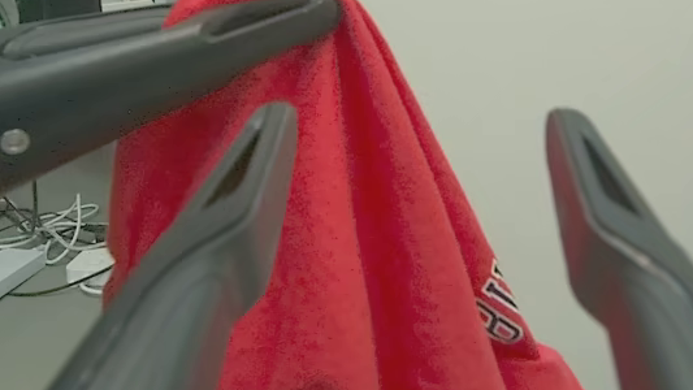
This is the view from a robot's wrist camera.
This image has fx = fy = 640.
Input: How far away from the viewer does point [267, 27] sit? Report lengths in m.
Output: ~0.124 m
Input: How far away from the viewer does point [587, 83] sit? Report lengths in m.
Output: ~0.639 m
Input: How far away from the viewer does point [33, 131] sit? Report lengths in m.
Output: ~0.115 m
Input: How far away from the viewer does point [29, 245] sit? Report lengths in m.
Output: ~1.462 m
